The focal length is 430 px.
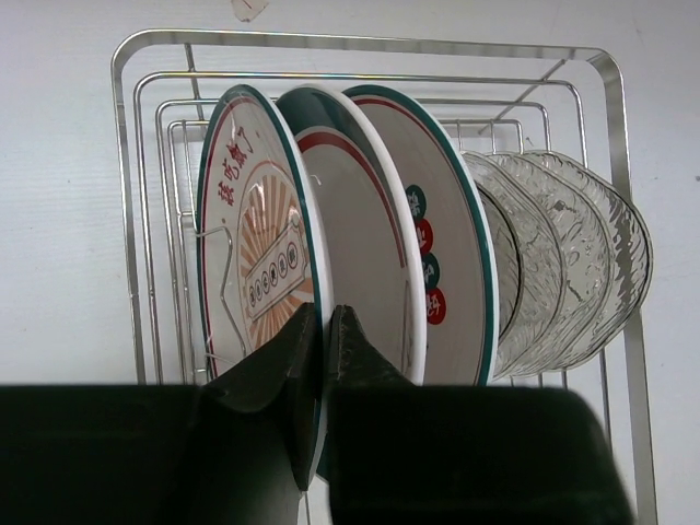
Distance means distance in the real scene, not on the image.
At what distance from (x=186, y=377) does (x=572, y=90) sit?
0.350 metres

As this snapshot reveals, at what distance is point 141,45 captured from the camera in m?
0.212

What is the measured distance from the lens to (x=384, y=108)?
193 mm

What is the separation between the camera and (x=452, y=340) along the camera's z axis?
0.182m

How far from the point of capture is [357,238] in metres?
0.175

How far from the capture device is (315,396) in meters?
0.127

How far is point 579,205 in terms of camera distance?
0.247 metres

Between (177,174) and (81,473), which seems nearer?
(81,473)

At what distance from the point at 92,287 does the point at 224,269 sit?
4.72 inches

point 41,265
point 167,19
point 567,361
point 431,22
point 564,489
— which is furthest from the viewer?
point 431,22

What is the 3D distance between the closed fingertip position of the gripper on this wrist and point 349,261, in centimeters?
3.7

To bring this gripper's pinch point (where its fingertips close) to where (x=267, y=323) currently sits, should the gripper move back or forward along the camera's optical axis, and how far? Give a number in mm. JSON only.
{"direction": "forward", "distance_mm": 68}

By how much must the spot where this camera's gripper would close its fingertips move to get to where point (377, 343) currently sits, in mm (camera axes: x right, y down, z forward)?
(19, 13, 17)

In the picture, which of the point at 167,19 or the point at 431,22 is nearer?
the point at 167,19

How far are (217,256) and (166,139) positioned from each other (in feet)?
0.375

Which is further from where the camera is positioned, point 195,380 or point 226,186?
point 195,380

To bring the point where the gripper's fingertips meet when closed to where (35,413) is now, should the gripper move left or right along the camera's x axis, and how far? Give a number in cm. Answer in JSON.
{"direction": "left", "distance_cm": 1.8}

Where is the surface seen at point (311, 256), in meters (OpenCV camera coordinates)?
(-0.010, -0.003, 0.139)

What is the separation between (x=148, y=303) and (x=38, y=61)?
7.24 inches

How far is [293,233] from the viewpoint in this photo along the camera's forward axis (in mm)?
185

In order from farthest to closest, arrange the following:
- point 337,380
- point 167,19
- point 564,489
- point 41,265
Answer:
point 167,19
point 41,265
point 337,380
point 564,489

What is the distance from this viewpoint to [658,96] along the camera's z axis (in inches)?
16.79

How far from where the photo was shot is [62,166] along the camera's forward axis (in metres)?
0.298

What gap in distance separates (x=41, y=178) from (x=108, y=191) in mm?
44

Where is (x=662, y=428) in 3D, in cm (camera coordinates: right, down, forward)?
(32.0, 16.1, 42.4)

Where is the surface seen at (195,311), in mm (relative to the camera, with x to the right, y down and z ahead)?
(-108, 33, 315)

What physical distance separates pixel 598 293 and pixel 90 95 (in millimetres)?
358
